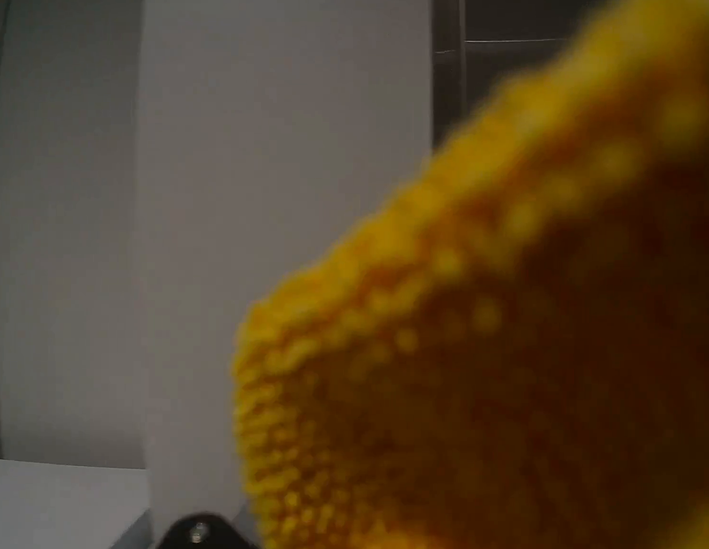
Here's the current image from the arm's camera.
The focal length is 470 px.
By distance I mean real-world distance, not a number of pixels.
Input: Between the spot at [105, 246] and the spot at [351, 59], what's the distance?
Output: approximately 52.2 cm
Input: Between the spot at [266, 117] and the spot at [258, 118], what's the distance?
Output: approximately 0.7 cm
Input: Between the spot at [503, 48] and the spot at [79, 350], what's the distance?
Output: approximately 74.2 cm
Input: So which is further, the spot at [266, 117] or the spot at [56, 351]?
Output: the spot at [56, 351]
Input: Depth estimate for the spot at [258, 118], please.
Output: approximately 43.3 cm
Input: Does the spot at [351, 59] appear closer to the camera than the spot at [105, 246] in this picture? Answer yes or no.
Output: yes
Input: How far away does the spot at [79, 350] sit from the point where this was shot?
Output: approximately 73.0 cm
